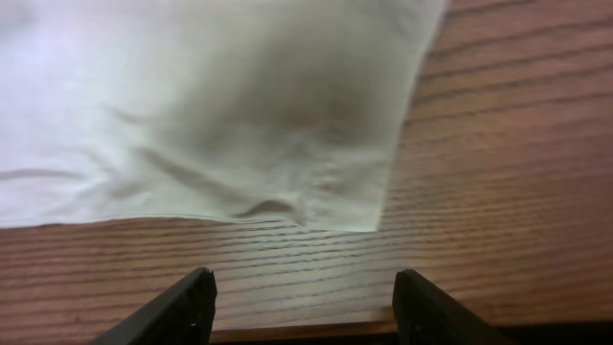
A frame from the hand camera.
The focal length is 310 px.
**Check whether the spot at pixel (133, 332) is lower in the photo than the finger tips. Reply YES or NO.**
YES

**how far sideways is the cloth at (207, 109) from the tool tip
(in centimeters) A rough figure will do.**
left: 4

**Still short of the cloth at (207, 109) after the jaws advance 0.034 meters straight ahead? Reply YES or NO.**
YES

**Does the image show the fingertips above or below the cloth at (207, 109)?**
below

